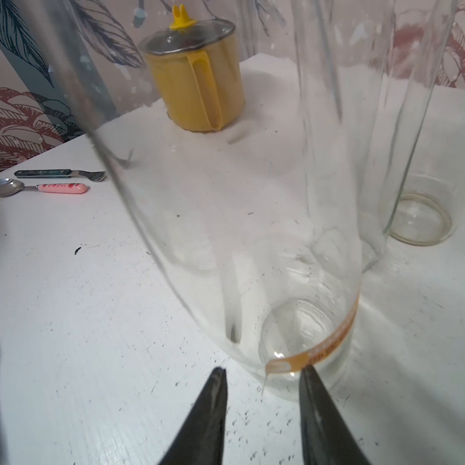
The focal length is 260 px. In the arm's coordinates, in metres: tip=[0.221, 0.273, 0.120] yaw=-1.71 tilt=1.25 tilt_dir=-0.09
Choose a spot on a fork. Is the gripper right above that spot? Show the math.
Fork: at (95, 176)
Where the gripper would land: (285, 438)
Error right in the image ≈ -0.284 m
Error up in the image ≈ 0.311 m
Image right, in the arm's axes = (cos(yaw), sin(yaw)) = (cos(-1.71), sin(-1.71)) = (-0.139, -0.990)
Image up, in the arm's axes = (-sin(yaw), cos(yaw)) = (0.990, -0.139)
Move = error right × image right + error up × image up = -0.284 × (-0.139, -0.990) + 0.311 × (0.990, -0.139) = (0.347, 0.238) m
Target = tip + move = (0.221, 0.273) + (0.347, 0.238) = (0.568, 0.511) m
Distance to move = √(0.347² + 0.238²) = 0.421 m
Lined up (within 0.02 m)? 0.421 ≥ 0.02, so no
